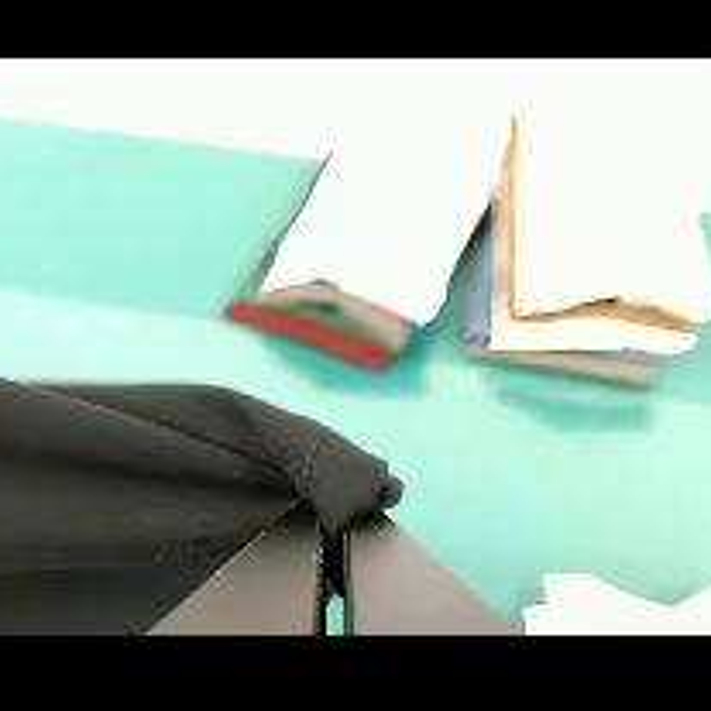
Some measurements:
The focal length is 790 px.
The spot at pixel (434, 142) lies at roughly 0.919m from the camera.
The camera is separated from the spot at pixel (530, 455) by 0.749m.
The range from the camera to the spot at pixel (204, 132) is 1.045m.
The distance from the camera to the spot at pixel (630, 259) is 0.804m.
